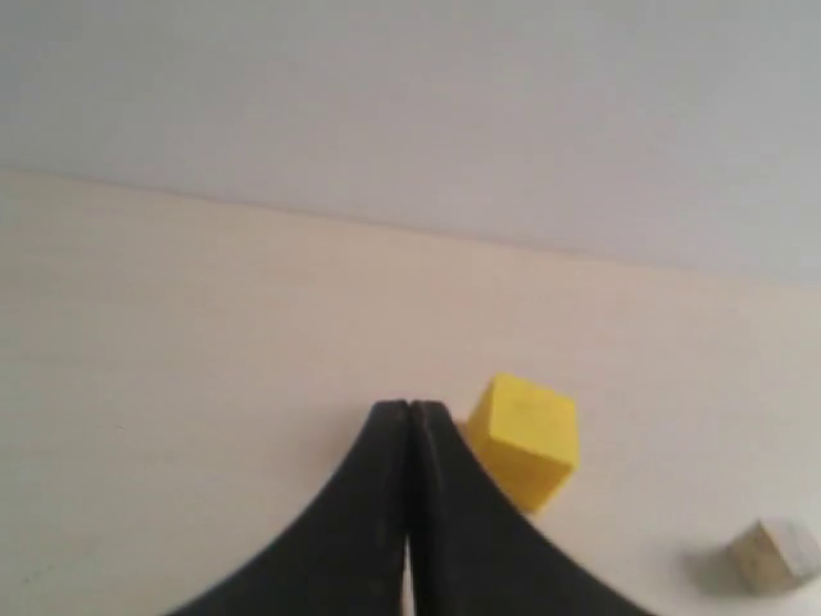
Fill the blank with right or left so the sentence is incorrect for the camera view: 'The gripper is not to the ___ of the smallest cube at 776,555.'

left

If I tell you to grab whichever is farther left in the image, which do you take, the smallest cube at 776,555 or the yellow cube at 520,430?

the yellow cube

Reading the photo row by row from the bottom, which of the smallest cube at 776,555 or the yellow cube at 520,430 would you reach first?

the smallest cube

